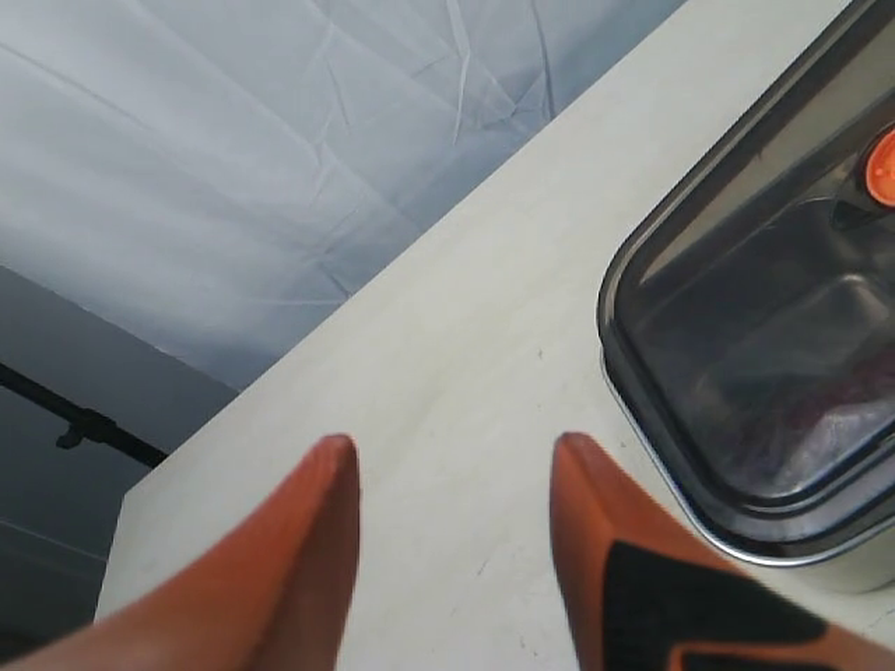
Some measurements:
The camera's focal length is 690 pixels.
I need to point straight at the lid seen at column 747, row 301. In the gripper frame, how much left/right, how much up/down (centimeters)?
right 14.3 and down 4.4
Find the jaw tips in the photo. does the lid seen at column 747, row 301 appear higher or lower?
higher
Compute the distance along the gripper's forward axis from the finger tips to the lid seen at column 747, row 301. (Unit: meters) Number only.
0.211
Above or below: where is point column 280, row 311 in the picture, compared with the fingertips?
above
